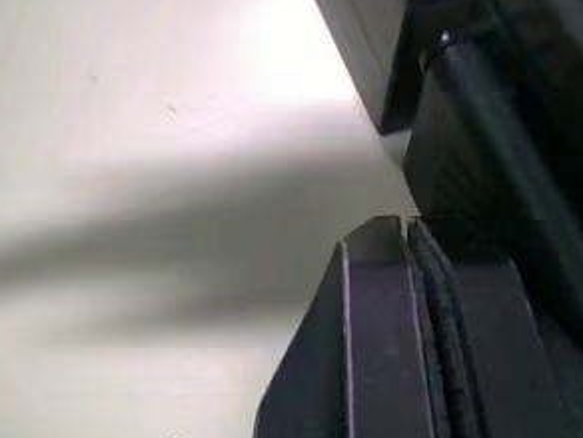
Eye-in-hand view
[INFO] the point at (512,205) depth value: 8.2 centimetres
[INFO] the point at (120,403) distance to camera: 10.2 centimetres
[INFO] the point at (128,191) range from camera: 11.3 centimetres
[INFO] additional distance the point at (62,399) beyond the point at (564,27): 2.4 centimetres
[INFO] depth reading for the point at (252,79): 11.9 centimetres
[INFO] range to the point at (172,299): 10.7 centimetres
